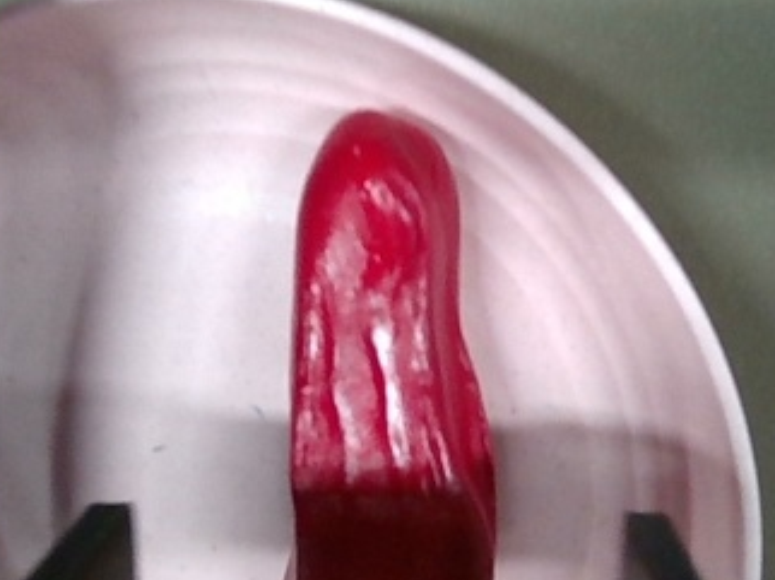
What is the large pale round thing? a plate
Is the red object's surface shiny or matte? shiny
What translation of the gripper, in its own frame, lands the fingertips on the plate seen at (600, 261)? right: 0.038 m; up: 0.056 m; forward: 0.001 m
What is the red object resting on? a pale round plate
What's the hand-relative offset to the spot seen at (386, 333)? right: 0.002 m; up: 0.046 m; back: 0.015 m
